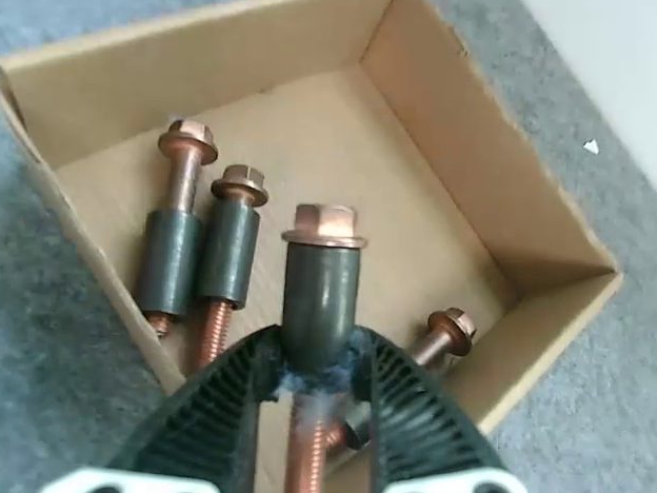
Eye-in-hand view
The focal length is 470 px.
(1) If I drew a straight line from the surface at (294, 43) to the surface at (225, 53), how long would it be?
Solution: 3.2 cm
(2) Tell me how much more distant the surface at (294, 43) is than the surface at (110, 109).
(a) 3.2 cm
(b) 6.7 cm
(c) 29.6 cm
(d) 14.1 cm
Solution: a
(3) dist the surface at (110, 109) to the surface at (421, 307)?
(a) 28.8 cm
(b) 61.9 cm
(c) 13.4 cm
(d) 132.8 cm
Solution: c
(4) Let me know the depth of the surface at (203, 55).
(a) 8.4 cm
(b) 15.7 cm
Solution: b
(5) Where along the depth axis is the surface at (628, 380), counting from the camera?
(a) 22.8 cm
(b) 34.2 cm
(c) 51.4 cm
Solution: a
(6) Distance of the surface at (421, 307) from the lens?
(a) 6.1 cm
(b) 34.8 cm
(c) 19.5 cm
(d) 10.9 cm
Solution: c
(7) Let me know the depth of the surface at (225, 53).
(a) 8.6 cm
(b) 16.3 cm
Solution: b
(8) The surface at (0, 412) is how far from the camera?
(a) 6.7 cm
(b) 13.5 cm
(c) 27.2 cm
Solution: b
